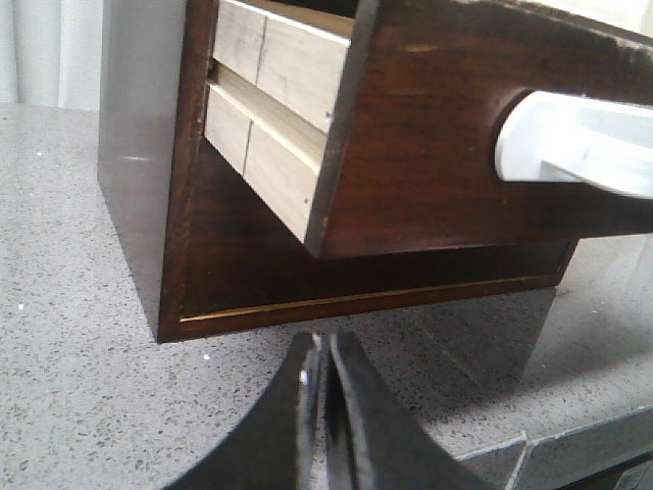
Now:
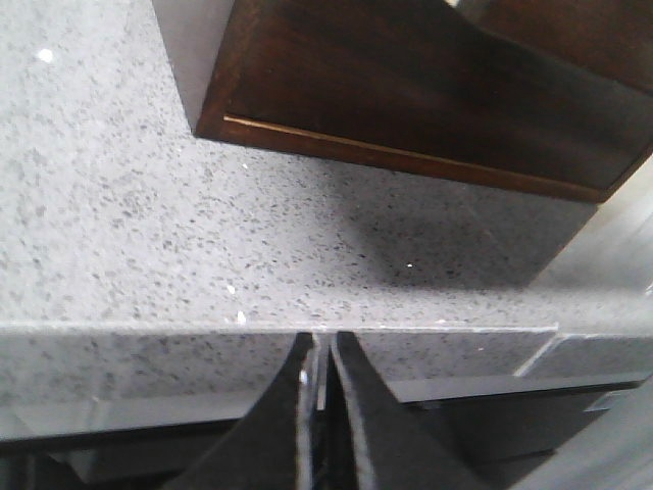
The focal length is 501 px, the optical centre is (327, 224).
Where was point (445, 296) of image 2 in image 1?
hidden
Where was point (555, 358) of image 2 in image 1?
[537, 465]
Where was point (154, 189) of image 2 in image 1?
[124, 410]
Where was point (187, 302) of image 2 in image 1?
out of view
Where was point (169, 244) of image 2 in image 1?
[141, 463]
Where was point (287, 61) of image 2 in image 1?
[222, 262]
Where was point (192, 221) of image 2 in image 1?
[160, 432]
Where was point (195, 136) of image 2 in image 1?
[158, 342]
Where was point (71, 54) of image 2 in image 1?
[43, 296]
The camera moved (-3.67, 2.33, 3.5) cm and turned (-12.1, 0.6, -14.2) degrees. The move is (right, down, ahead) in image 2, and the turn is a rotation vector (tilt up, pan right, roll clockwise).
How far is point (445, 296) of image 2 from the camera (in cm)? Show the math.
Same point in image 1: hidden, so can't triangulate
Depth ~ 23.1 cm
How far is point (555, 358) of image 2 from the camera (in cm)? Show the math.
Same point in image 1: (537, 465)
Lens distortion: small
With the camera's turn undone = (537, 465) rotated by (12.1, -0.6, 14.2) degrees = (467, 384)
Parallax in x = 467 - 555 = -88 px
Pixels from centre = 467 - 327 = 140 px
Depth = (focal length * move right - pixels from centre * move ahead) / parallax = (501 * (-3.67) - 140 * 3.5) / (-88) = (-1838.67 - 490) / (-88) = -2328.67 / (-88) = 26.5 cm
